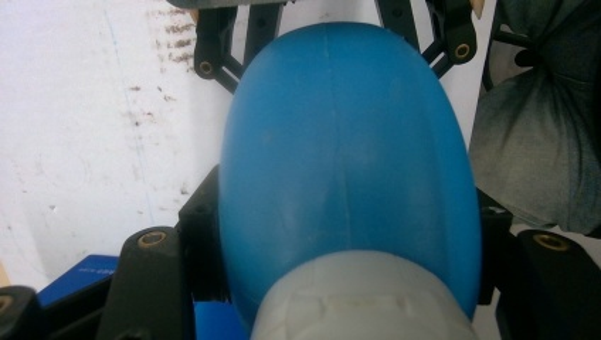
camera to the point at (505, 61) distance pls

75.7cm.

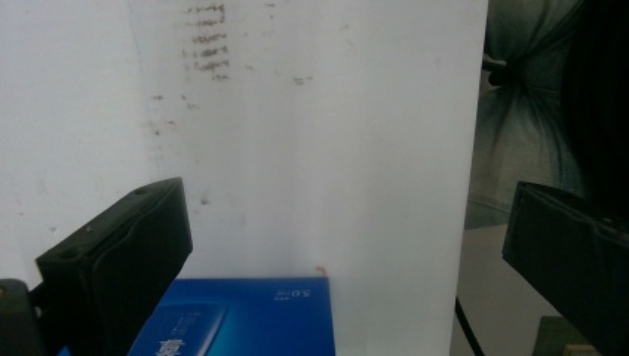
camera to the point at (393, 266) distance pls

33.4cm.

